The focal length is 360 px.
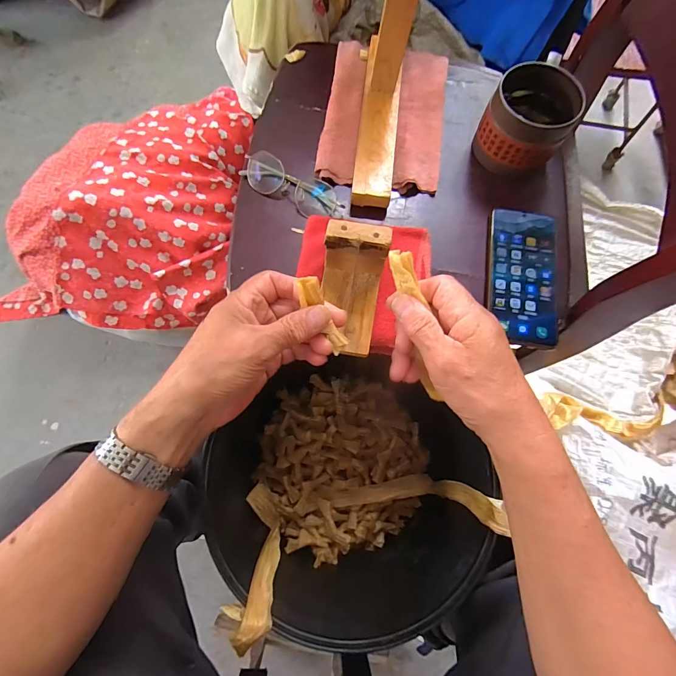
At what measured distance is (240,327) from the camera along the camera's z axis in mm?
255

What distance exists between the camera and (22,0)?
4.151 ft

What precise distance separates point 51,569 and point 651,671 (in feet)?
1.156

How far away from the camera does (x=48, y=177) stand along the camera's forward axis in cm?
67.6

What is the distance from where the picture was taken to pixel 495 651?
30.7 centimetres

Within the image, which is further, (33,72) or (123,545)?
(33,72)

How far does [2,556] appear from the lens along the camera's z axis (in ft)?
0.693

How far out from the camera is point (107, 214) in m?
0.654

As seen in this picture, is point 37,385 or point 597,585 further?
point 37,385

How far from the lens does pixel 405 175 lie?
433 mm

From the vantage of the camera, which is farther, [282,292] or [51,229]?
[51,229]

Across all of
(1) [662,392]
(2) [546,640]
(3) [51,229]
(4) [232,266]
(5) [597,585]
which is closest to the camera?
(5) [597,585]

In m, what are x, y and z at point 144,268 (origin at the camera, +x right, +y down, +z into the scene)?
(-0.384, -0.138, 0.710)

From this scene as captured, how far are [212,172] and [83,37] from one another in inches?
34.55

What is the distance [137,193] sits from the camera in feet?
2.197

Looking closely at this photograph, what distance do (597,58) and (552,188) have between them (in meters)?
0.157

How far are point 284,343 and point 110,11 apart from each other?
155.8cm

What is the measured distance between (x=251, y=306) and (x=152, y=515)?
0.166 metres

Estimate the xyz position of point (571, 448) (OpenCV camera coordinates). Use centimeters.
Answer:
(36.9, 17.5, 56.6)

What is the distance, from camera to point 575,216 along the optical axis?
45.0cm

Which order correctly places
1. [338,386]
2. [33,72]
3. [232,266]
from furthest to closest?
[33,72] → [338,386] → [232,266]

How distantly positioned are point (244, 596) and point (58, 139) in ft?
4.337

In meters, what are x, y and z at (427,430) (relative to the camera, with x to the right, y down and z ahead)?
(0.154, 0.159, 0.619)
